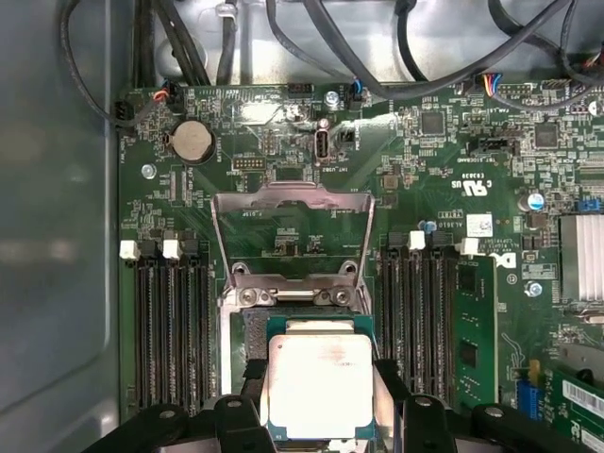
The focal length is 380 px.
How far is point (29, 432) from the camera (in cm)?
13.2
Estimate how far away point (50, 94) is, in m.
0.15
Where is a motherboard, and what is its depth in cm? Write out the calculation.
Pixel: (473, 179)
Edges: (121, 252), (560, 246)
Span in the image = √((560 - 121)² + (252 - 246)²) = 439 px
True span ≈ 21.6 cm
Depth = focal length · true span / span in the image = 380 · 21.6 / 439 = 18.7 cm
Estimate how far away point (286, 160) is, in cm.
19.1
